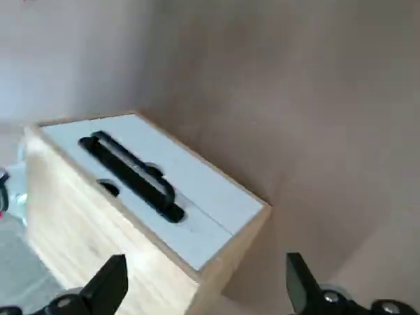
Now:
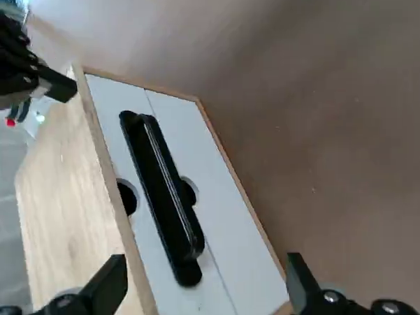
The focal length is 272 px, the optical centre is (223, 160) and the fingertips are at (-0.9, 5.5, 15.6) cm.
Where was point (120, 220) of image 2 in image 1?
[112, 201]
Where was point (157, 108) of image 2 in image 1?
[106, 128]
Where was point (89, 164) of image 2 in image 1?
[73, 181]
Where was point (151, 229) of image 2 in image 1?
[137, 199]
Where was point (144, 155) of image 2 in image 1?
[109, 159]
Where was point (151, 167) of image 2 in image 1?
[118, 164]
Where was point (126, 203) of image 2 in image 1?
[110, 190]
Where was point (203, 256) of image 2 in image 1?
[182, 202]
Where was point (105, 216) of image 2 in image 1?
[100, 206]
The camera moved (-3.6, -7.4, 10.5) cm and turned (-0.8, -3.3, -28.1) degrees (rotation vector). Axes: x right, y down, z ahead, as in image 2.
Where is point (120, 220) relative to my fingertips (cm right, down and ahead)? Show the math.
Same point in image 1: (112, 201)
Lens distortion: small
Without the rotation = (112, 201) rotated by (0.8, 3.3, 28.1) degrees = (124, 144)
Parallax in y = 144 - 220 = -76 px
Pixels from centre = 144 - 160 = -16 px
Depth = (focal length × move down - pixels from centre × move ahead) / parallax = (272 × (-7.4) - (-16) × 10.5) / (-76) = (-2012.8 - (-168)) / (-76) = -1844.8 / (-76) = 24.3 cm
Right of the camera ≈ -9.3 cm
Down from the camera ≈ 5.4 cm
From the fingertips = (right, down, depth) - fingertips = (-9.3, 5.4, 24.3) - (-0.9, 5.5, 15.6) = (-8.4, -0.1, 8.7) cm
Between the fingers? no
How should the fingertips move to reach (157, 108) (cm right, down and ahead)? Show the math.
Same point in image 1: (106, 128)
Lens distortion: small
Without the rotation = (106, 128) rotated by (0.8, 3.3, 28.1) degrees = (152, 78)
Parallax in y = 78 - 108 = -30 px
Pixels from centre = 78 - 160 = -82 px
Depth = (focal length × move down - pixels from centre × move ahead) / parallax = (272 × (-7.4) - (-82) × 10.5) / (-30) = (-2012.8 - (-861)) / (-30) = -1151.8 / (-30) = 38.4 cm
Right of the camera = (x - centre x) × depth / focal length = (157 - 223) × 38.4 / 272 = -9.3 cm
Down from the camera = (y - centre y) × depth / focal length = (108 - 160) × 38.4 / 272 = -7.3 cm
From the fingertips = (right, down, depth) - fingertips = (-9.3, -7.3, 38.4) - (-0.9, 5.5, 15.6) = (-8.4, -12.8, 22.8) cm
Between the fingers? no
